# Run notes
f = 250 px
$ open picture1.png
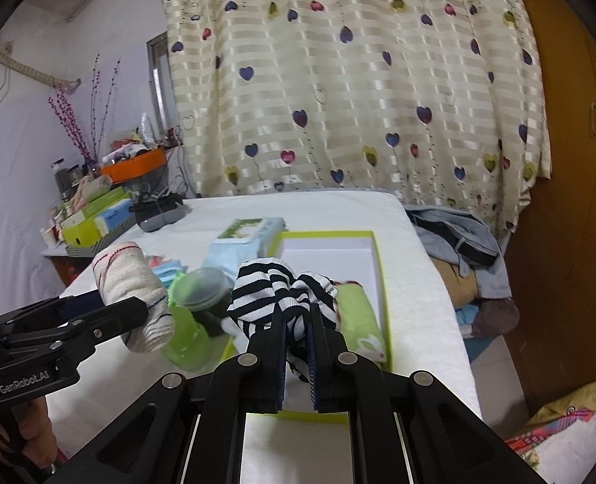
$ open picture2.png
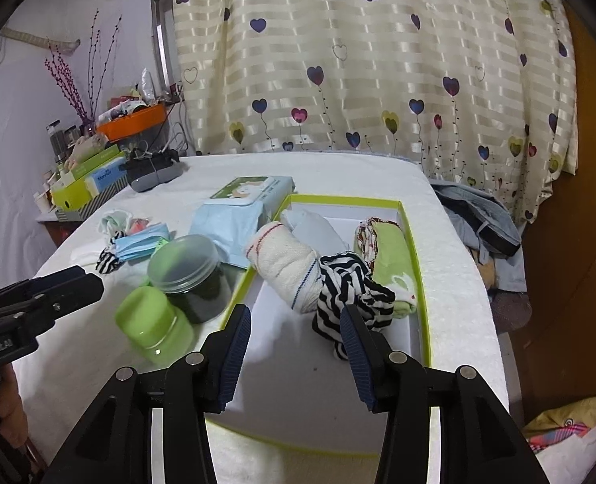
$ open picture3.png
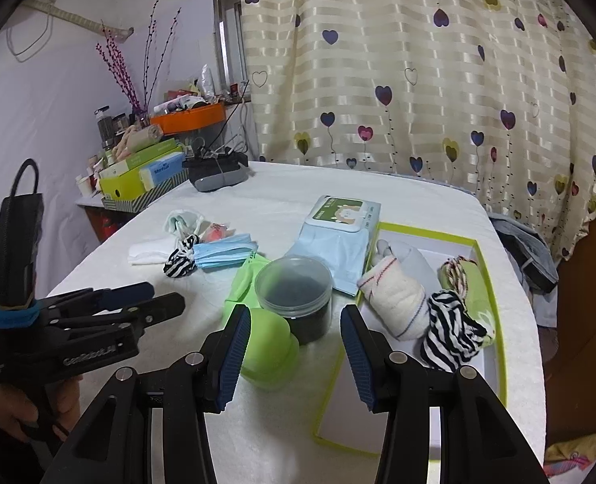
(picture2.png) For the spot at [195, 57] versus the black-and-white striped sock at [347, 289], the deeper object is the spot at [195, 57].
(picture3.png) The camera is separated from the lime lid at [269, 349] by 163 mm.
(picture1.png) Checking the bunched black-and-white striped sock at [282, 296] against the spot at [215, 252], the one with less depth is the bunched black-and-white striped sock at [282, 296].
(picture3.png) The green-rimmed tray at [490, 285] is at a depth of 212 mm.
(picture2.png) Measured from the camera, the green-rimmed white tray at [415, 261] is 212 mm away.
